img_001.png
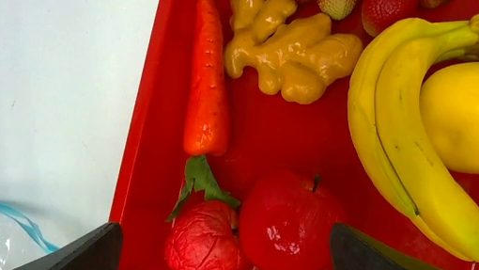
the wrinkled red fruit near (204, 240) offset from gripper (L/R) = left: 16 mm
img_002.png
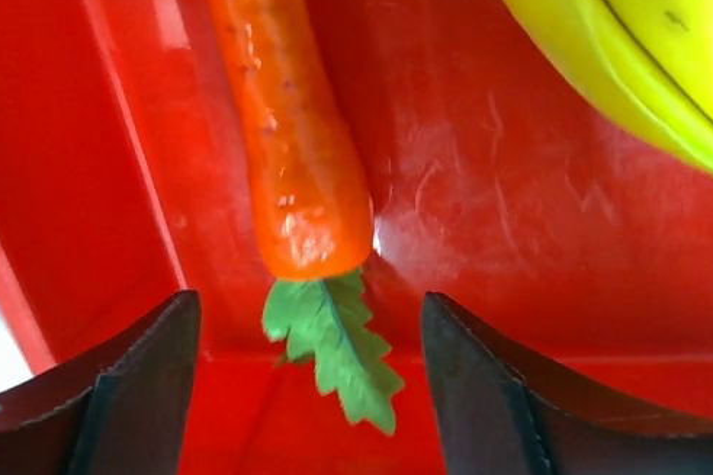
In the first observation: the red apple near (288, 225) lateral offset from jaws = right: 44 mm
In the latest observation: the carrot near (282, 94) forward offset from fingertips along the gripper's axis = 63 mm
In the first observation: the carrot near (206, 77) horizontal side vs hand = left
